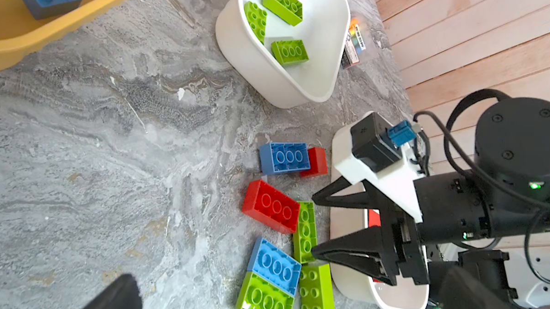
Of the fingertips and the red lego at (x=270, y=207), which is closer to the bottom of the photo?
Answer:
the fingertips
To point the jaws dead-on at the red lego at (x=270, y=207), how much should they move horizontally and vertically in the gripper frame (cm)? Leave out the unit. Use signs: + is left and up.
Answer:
1.8, -14.4
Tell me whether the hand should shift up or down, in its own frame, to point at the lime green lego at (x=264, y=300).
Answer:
down
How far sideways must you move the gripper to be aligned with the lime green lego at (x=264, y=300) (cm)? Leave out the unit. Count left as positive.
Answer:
2.2
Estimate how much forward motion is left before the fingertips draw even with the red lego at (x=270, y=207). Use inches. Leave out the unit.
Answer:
7.5
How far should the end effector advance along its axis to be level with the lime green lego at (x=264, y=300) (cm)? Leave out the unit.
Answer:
13.0
